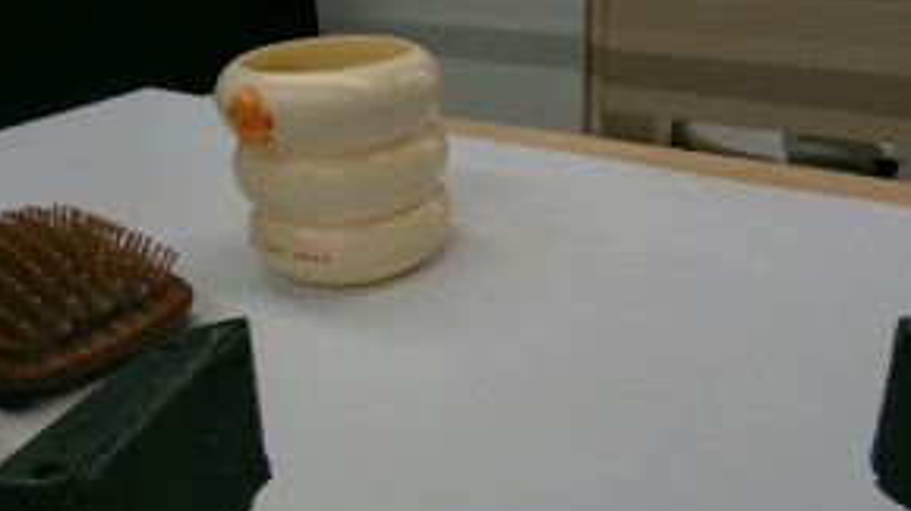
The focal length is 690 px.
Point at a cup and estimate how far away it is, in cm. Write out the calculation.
Pixel: (342, 156)
Opposite edges: (236, 175), (445, 145)
Span in pixels = √((445 - 236)² + (175 - 145)²) = 211 px
Actual span ≈ 9.7 cm
Distance from the camera = focal length · actual span / span in pixels = 690 · 9.7 / 211 = 31.7 cm
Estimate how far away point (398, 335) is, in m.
0.297
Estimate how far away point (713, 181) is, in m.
0.428
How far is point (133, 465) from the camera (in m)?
0.069
